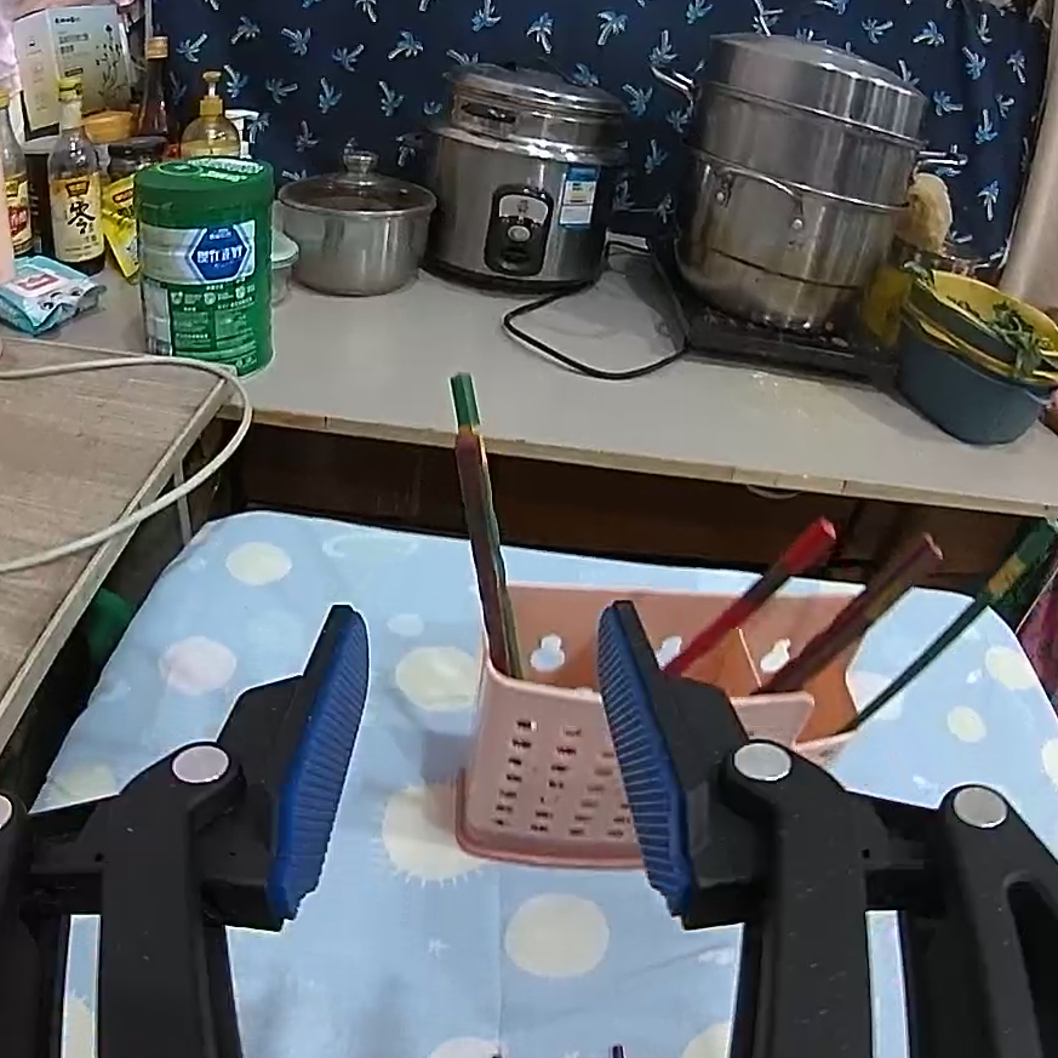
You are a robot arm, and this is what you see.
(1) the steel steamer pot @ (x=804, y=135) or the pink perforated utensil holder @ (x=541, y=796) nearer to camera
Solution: Should be the pink perforated utensil holder.
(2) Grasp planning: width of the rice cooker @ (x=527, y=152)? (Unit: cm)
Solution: I'd say 22.9 cm.
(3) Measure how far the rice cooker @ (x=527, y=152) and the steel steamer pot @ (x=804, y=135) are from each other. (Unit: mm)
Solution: roughly 313 mm
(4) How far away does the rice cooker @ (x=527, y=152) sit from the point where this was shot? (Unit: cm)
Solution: 81.6 cm or so.
